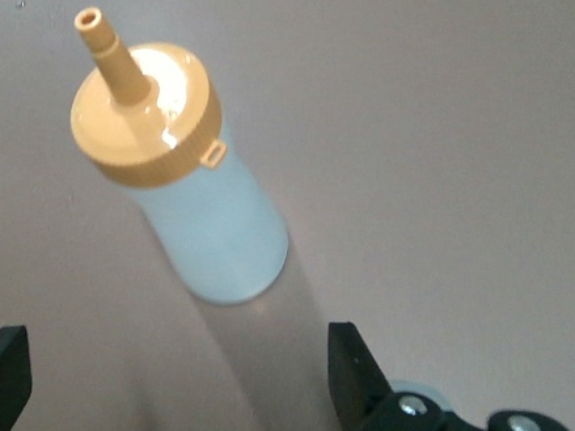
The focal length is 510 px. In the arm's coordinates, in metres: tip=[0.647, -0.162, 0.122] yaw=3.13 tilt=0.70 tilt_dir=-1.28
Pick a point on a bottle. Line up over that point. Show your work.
Bottle: at (185, 190)
Going straight down, the gripper lands at: (251, 379)
Error right in the picture ~ 0.001 m
Error up in the picture ~ 0.049 m
Picture right, in the arm's axes = (cos(yaw), sin(yaw)) = (cos(3.13), sin(3.13)) = (-1.000, 0.012)
Picture up, in the arm's axes = (-sin(yaw), cos(yaw)) = (-0.012, -1.000)
Move = error right * picture right + error up * picture up = 0.001 * (-1.000, 0.012) + 0.049 * (-0.012, -1.000) = (-0.002, -0.049) m
New position = tip + move = (0.647, -0.162) + (-0.002, -0.049) = (0.645, -0.211) m
Distance to move = sqrt((-0.002)**2 + (-0.049)**2) = 0.049 m
Lined up to begin with (within 0.02 m)? 0.049 >= 0.02, so no
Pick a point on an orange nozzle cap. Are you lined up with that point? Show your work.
Orange nozzle cap: at (144, 115)
Going straight down, the gripper lands at: (251, 379)
Error right in the picture ~ -0.005 m
Error up in the picture ~ 0.064 m
Picture right, in the arm's axes = (cos(yaw), sin(yaw)) = (cos(3.13), sin(3.13)) = (-1.000, 0.012)
Picture up, in the arm's axes = (-sin(yaw), cos(yaw)) = (-0.012, -1.000)
Move = error right * picture right + error up * picture up = -0.005 * (-1.000, 0.012) + 0.064 * (-0.012, -1.000) = (0.004, -0.064) m
New position = tip + move = (0.647, -0.162) + (0.004, -0.064) = (0.651, -0.226) m
Distance to move = sqrt(0.004**2 + (-0.064)**2) = 0.064 m
Lined up (within 0.02 m)? 0.064 >= 0.02, so no
